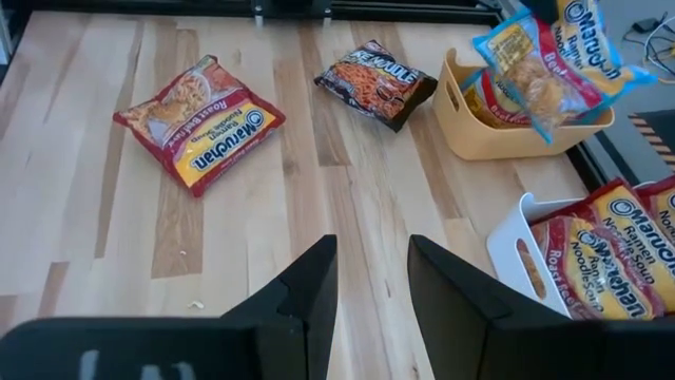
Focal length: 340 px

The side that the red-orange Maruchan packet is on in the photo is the left.
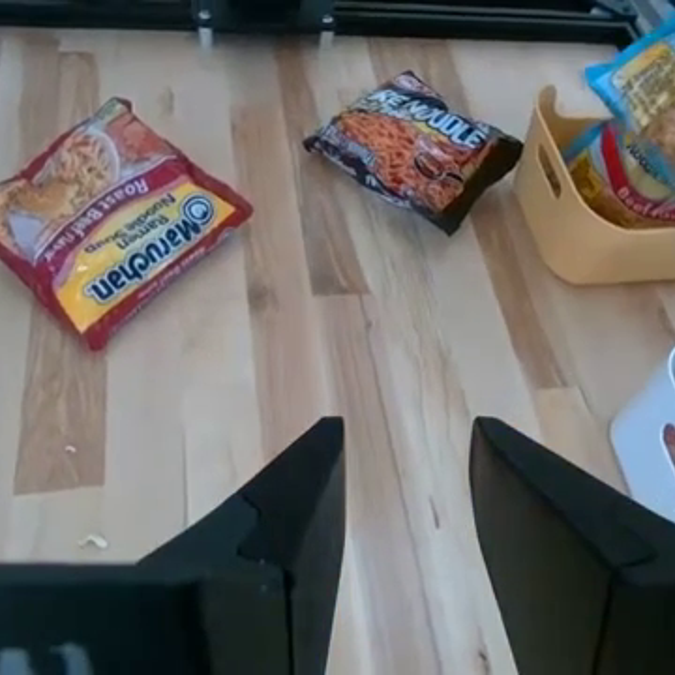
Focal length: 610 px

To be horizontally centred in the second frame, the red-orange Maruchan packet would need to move right.
